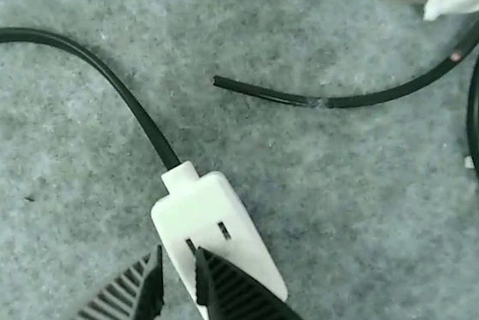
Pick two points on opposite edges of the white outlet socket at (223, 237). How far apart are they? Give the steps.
Real size ≈ 3.1 cm
Edge pixels: (172, 264), (252, 222)
Size in the image = sqrt((252 - 172)^2 + (264 - 222)^2) = 90 px
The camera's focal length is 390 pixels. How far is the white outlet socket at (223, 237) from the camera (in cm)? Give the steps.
Distance = focal length * real size / size in the image = 390 * 3.1 / 90 = 13.4 cm
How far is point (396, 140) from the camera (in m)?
0.138
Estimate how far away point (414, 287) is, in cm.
14.6
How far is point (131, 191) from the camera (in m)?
0.137
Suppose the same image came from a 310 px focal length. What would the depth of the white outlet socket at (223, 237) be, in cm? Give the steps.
Distance = focal length * real size / size in the image = 310 * 3.1 / 90 = 10.7 cm
